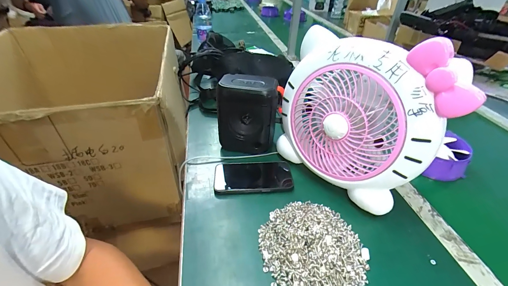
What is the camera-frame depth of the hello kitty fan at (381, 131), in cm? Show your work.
Edges: (450, 40), (348, 196)
True size across the view: about 30.6 cm
Apparent size = sqrt((450 - 348)^2 + (196 - 40)^2) = 186 px
Focal length: about 240 px
Depth = focal length * true size / apparent size = 240 * 30.6 / 186 = 39.5 cm
